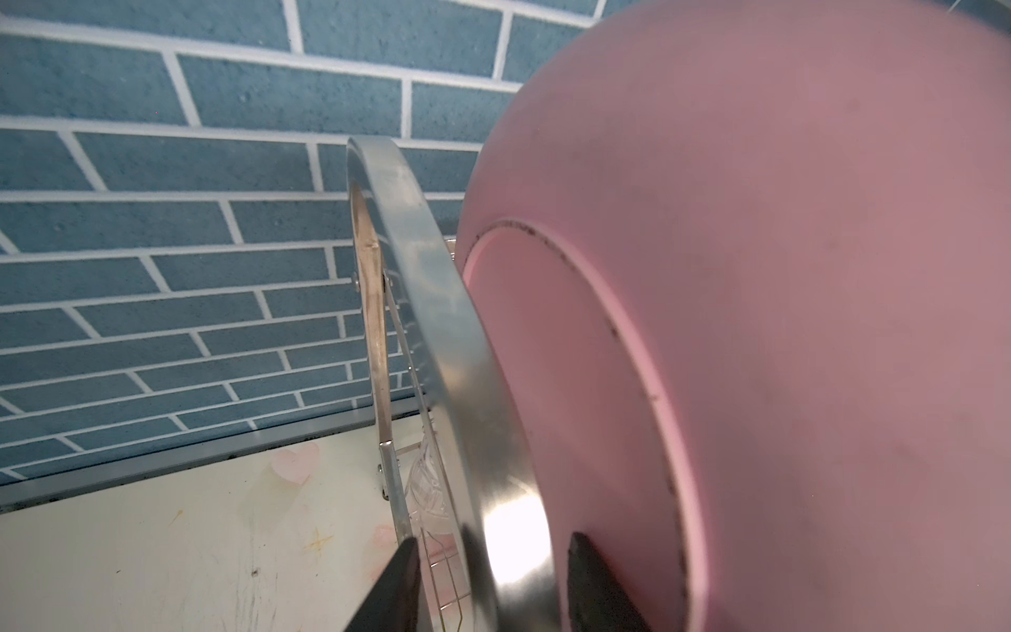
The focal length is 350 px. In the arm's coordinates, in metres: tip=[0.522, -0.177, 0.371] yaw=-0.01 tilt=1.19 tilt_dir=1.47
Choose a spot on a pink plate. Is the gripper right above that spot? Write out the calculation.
Pink plate: at (766, 274)
Spot straight below the gripper: (489, 551)
Gap right in the picture ≈ 0.020 m
Gap up in the picture ≈ 0.015 m
Picture right, in the arm's axes = (cos(yaw), sin(yaw)) = (cos(-0.01), sin(-0.01)) = (1.000, -0.010)
Picture up, in the arm's axes = (-sin(yaw), cos(yaw)) = (0.010, 1.000)
Move = gap right × picture right + gap up × picture up = 0.020 × (1.000, -0.010) + 0.015 × (0.010, 1.000) = (0.020, 0.015) m
New position = tip + move = (0.522, -0.177) + (0.020, 0.015) = (0.542, -0.162) m
Distance to move = √(0.020² + 0.015²) = 0.025 m
Lined up (within 0.02 m)? 0.025 ≥ 0.02, so no
